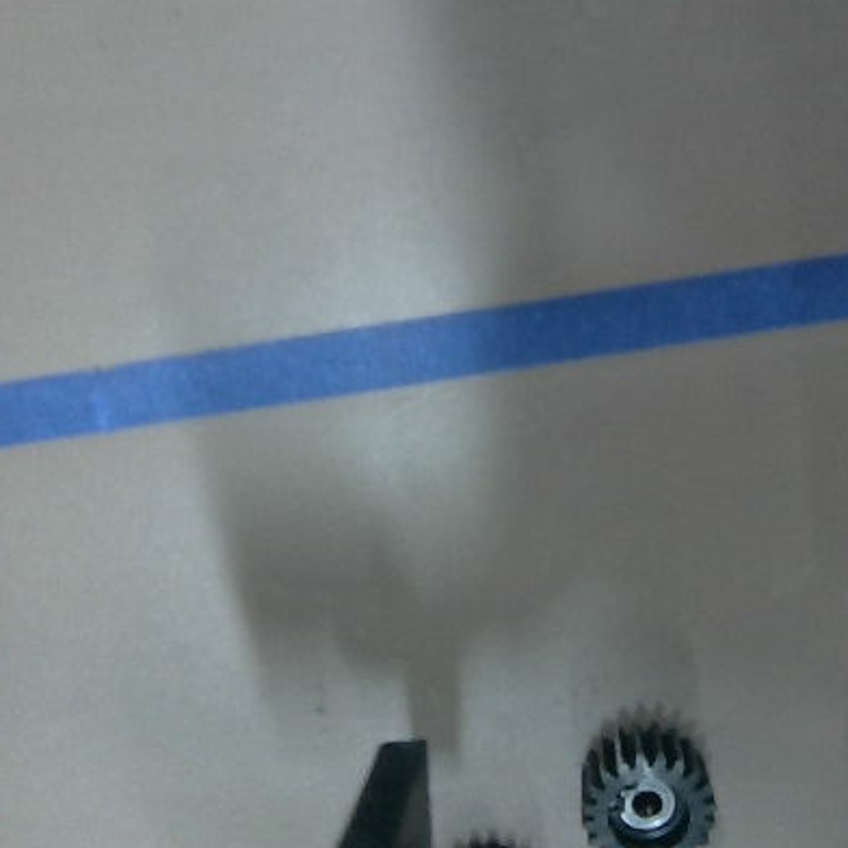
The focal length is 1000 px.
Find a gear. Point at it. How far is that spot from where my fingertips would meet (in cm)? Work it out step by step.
Where the fingertips would meet: pixel (648, 783), depth ~ 16.0 cm
Gear: pixel (647, 797), depth ~ 16.5 cm
Ahead = object depth - fingertip depth = 16.5 - 16.0 = 0.5 cm
Right of the fingertips ~ 0.0 cm
Down from the fingertips ~ 0.4 cm
Straight-line distance = sqrt(ahead**2 + right**2 + down**2) = sqrt(0.5**2 + 0.0**2 + 0.4**2) = 0.6 cm
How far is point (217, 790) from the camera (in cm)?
17.0
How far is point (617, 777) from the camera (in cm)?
16.4
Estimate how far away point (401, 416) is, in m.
0.157
